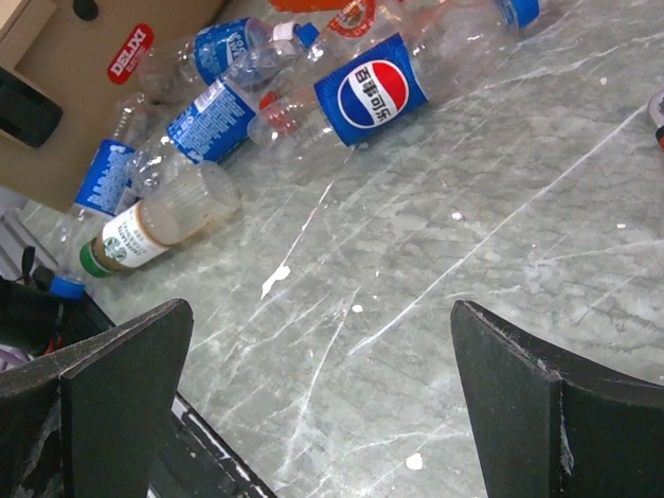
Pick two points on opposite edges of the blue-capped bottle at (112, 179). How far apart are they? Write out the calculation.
True size ~ 22.7 cm
Edge pixels: (57, 293), (150, 103)
Apparent size = sqrt((150 - 57)**2 + (293 - 103)**2) = 212 px
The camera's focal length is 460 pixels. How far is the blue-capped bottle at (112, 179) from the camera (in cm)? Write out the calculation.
Depth = focal length * true size / apparent size = 460 * 22.7 / 212 = 49.3 cm
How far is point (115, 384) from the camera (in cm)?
9.9
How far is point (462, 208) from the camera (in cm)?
31.9
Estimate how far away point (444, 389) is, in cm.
27.6
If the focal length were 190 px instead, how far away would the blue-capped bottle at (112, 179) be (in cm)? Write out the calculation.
Depth = focal length * true size / apparent size = 190 * 22.7 / 212 = 20.3 cm
